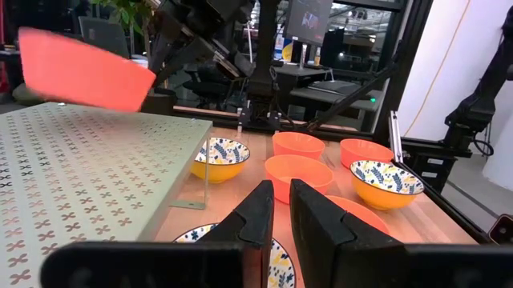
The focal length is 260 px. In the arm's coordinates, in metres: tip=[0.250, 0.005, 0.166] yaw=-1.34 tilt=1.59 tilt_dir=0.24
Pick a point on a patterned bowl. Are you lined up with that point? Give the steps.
Patterned bowl: at (282, 273)
Going straight down, the gripper lands at: (266, 275)
Gap right in the image ≈ 0.029 m
Gap up in the image ≈ 0.087 m
Image right, in the arm's axes = (cos(yaw), sin(yaw)) = (cos(-1.34), sin(-1.34)) = (0.229, -0.973)
Image up, in the arm's axes = (-sin(yaw), cos(yaw)) = (0.973, 0.229)
Move = gap right × image right + gap up × image up = 0.029 × (0.229, -0.973) + 0.087 × (0.973, 0.229) = (0.091, -0.008) m
New position = tip + move = (0.250, 0.005) + (0.091, -0.008) = (0.341, -0.003) m
Length of the move = √(0.091² + (-0.008)²) = 0.091 m
Lined up (within 0.02 m)? 0.091 ≥ 0.02, so no
